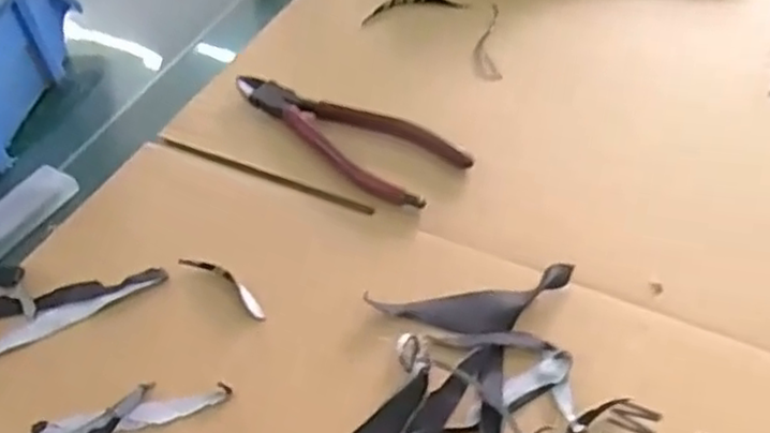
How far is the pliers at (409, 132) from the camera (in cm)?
43.1
